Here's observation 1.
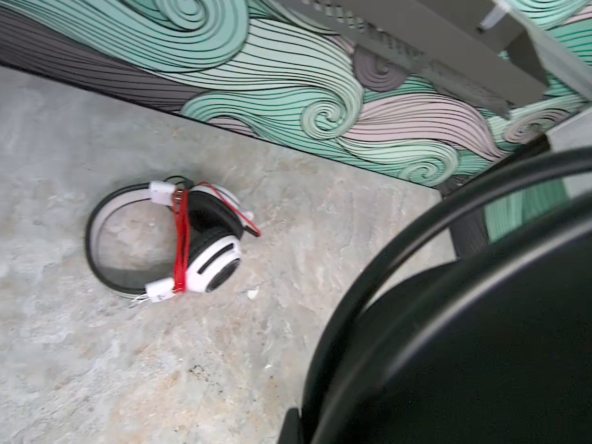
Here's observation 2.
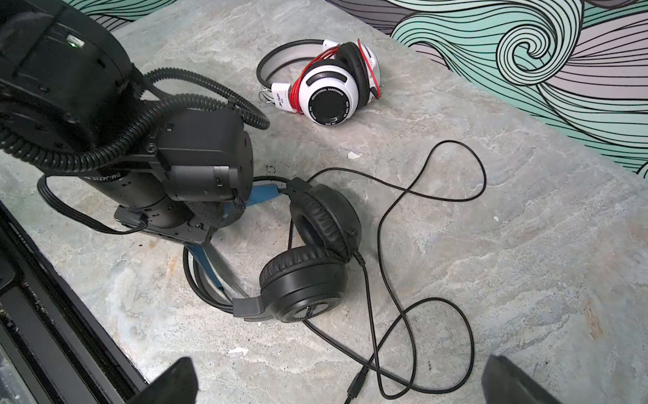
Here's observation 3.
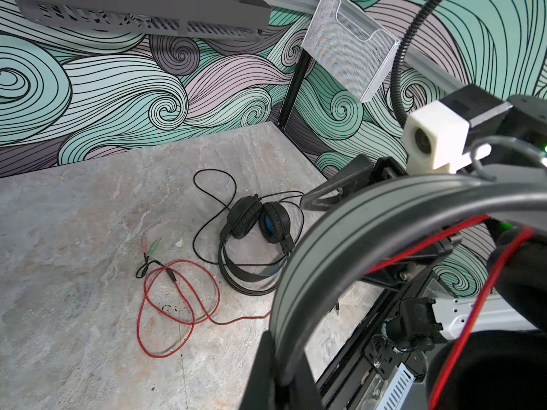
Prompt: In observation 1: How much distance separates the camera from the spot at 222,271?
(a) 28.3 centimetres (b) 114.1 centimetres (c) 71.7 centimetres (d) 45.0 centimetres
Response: (d) 45.0 centimetres

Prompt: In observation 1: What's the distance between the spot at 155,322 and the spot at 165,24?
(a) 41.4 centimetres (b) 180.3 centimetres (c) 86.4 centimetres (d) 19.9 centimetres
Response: (a) 41.4 centimetres

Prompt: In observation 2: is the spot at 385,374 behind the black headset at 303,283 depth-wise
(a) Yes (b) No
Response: (a) Yes

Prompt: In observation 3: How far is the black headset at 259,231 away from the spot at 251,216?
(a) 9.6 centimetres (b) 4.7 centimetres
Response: (a) 9.6 centimetres

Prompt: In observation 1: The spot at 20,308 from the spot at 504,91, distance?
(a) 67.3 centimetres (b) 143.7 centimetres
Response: (a) 67.3 centimetres

